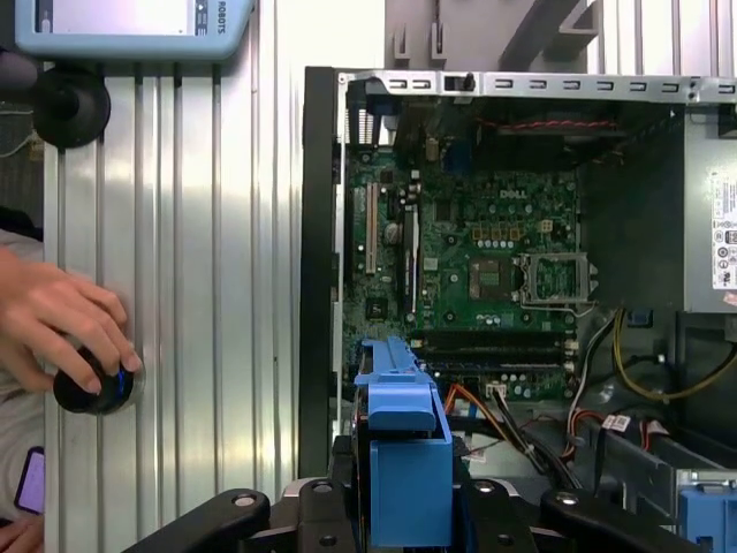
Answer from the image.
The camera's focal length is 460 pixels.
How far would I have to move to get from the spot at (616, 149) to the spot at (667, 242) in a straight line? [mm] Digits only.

107

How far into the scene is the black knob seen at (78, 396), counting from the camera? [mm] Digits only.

407

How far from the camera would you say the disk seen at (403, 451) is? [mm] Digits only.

121

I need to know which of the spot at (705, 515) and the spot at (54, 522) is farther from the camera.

spot at (54, 522)

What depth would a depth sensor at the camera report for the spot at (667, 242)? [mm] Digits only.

324

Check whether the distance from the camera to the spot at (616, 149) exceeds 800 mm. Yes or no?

no

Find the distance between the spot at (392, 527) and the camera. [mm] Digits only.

119

